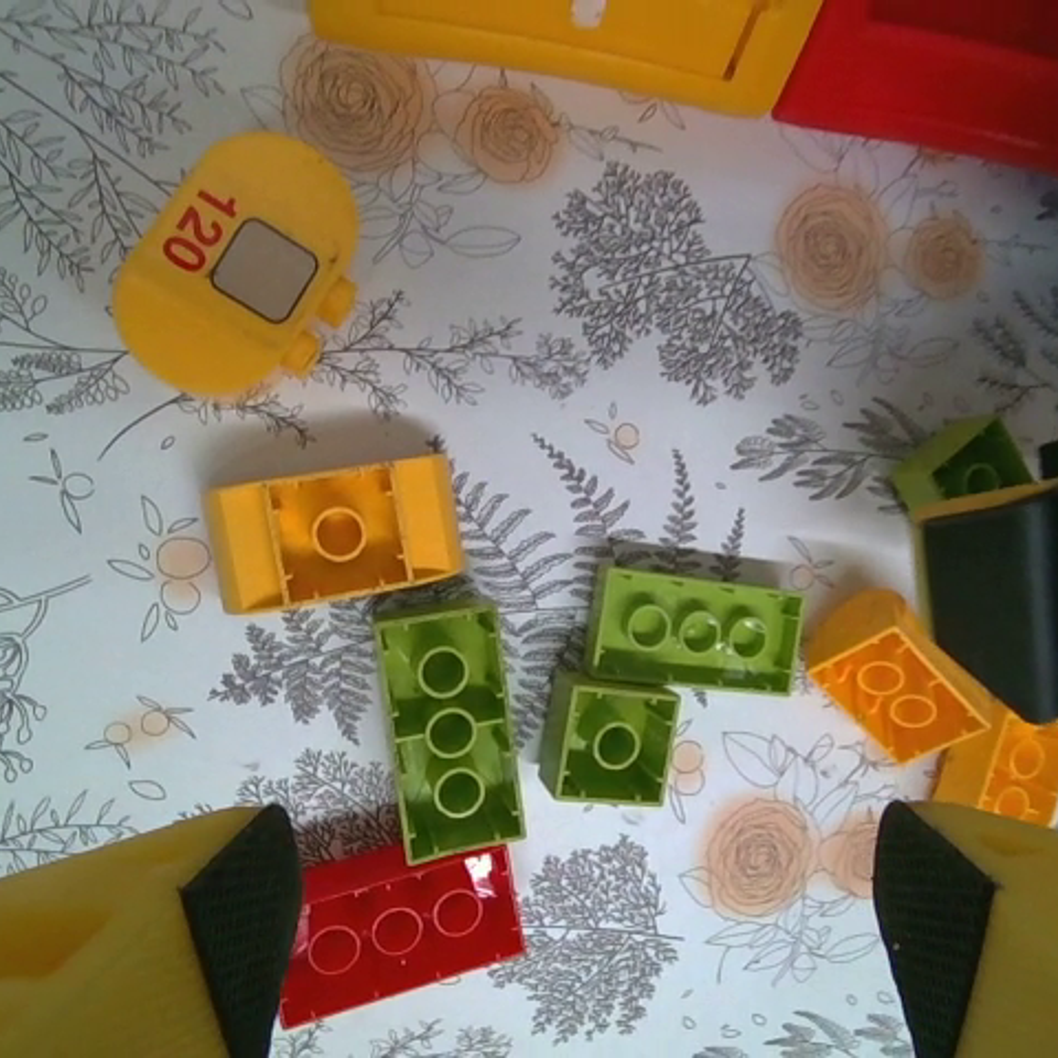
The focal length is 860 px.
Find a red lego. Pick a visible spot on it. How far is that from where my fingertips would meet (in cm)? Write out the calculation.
Where the fingertips would meet: at (586, 844), depth ≈ 9.4 cm
Red lego: at (397, 959), depth ≈ 22.1 cm
Ahead = object depth − fingertip depth = 22.1 − 9.4 = 12.7 cm
Right of the fingertips ≈ -4.6 cm
Down from the fingertips ≈ 7.7 cm
Distance = √(ahead² + right² + down²) = √(12.7² + (-4.6)² + 7.7²) = 15.5 cm
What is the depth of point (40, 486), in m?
0.211
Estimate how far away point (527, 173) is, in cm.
24.1
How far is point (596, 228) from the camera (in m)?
0.247
